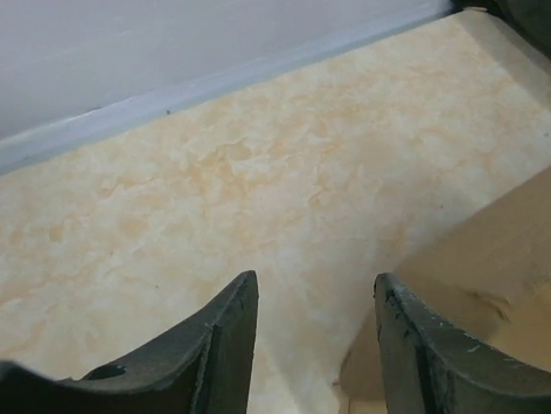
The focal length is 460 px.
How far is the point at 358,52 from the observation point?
593 millimetres

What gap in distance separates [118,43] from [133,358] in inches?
18.32

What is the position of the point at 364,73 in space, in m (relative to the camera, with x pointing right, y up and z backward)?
(0.114, 0.169, -0.576)

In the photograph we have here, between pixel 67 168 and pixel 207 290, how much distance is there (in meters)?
0.207

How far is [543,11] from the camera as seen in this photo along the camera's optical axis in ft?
1.734

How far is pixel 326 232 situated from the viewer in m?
0.474

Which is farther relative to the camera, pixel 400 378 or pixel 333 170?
pixel 333 170

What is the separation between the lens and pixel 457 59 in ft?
1.937

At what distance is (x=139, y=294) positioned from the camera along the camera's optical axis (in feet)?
1.457

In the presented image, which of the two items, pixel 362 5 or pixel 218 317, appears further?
pixel 362 5

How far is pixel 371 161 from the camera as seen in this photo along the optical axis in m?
0.514

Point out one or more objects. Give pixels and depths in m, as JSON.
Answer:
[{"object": "back wall", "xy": [174, 15], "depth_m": 0.487}]

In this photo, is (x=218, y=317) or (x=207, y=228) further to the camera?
(x=207, y=228)

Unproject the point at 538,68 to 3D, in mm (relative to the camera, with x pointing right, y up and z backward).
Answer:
(353, 187, -586)

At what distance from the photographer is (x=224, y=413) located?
0.098 meters

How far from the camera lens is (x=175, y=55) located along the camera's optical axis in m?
0.528

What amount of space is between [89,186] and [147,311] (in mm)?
155

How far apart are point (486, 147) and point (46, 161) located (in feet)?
1.629
